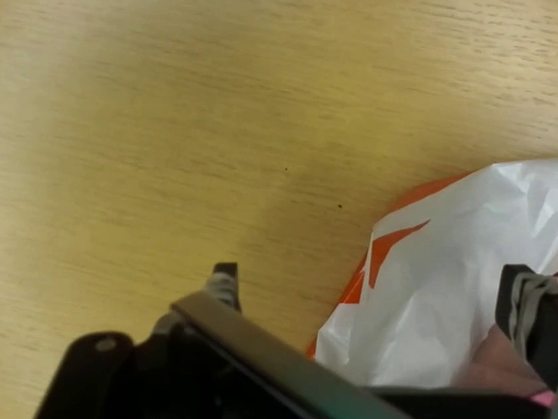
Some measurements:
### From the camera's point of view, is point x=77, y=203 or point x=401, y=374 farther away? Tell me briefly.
Comparing point x=401, y=374 with point x=77, y=203, the object at greater depth is point x=77, y=203.

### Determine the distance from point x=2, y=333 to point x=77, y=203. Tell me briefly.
Straight-line distance, point x=2, y=333 to point x=77, y=203: 9.3cm.

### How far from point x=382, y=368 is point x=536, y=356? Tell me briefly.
Point x=382, y=368 lies at a distance from point x=536, y=356 of about 5.1cm.

